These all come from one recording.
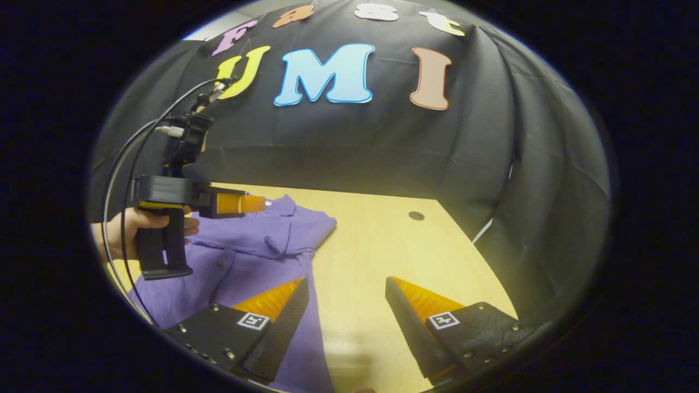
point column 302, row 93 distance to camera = 48 cm.
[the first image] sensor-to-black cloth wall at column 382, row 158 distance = 60 cm.
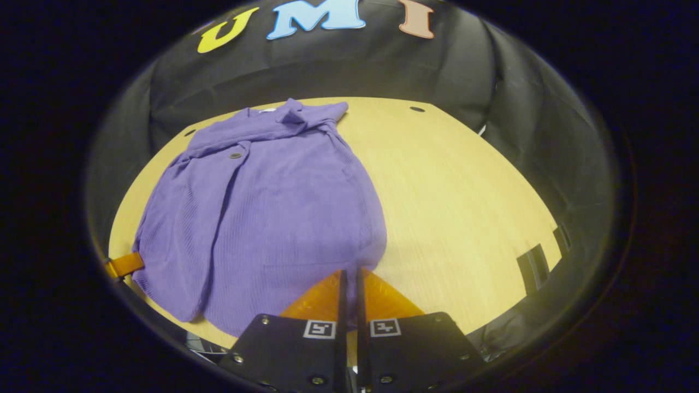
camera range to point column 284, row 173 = 23 cm.
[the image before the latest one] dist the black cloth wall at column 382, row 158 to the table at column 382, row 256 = 39 cm.
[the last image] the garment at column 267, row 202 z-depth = 19 cm.
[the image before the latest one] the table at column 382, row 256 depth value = 37 cm.
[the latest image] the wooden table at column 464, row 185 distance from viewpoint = 24 cm.
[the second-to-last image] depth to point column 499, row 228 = 51 cm.
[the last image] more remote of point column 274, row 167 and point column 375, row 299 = Point column 274, row 167.
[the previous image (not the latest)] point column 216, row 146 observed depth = 58 cm.
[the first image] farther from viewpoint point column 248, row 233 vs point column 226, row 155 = Point column 226, row 155.
